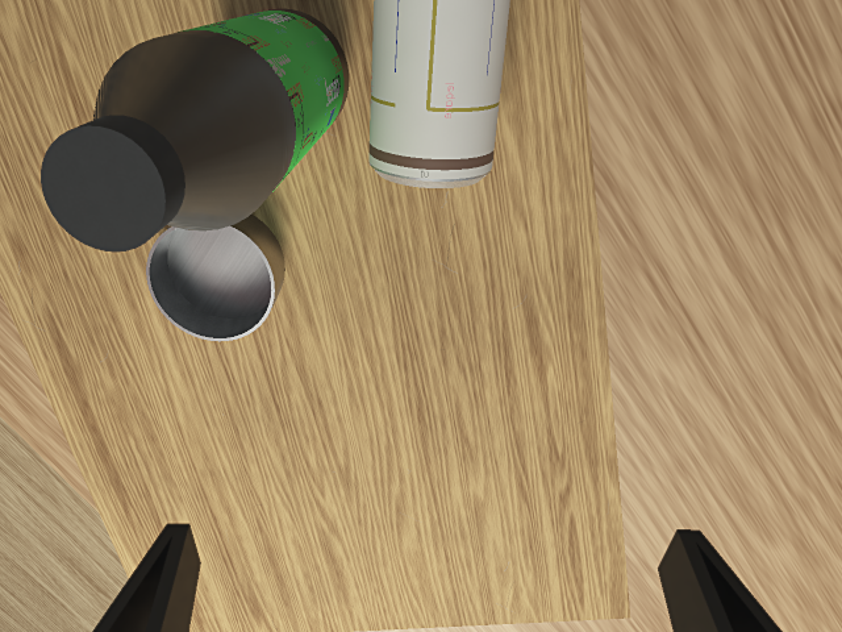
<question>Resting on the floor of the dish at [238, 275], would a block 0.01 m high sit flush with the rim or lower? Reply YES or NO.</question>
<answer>YES</answer>
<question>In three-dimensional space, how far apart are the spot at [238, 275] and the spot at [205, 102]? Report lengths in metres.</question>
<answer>About 0.19 m</answer>
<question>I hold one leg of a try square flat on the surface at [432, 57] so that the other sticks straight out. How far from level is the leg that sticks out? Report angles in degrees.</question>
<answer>About 88°</answer>
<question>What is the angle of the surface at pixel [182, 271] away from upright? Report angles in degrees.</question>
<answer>About 90°</answer>
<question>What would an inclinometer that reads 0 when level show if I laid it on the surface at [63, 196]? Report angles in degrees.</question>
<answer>About 0°</answer>
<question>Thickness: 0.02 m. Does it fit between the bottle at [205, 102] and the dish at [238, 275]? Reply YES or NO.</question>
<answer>YES</answer>
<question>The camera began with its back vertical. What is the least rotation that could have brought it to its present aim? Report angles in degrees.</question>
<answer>About 64°</answer>
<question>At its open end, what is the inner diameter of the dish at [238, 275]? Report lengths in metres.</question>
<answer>About 0.06 m</answer>
